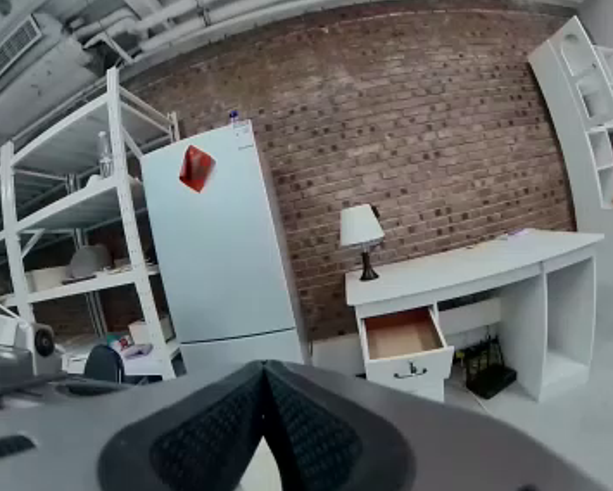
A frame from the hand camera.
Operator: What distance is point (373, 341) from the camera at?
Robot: around 1.13m
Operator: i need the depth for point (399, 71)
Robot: around 1.54m
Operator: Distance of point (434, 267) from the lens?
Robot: around 1.26m
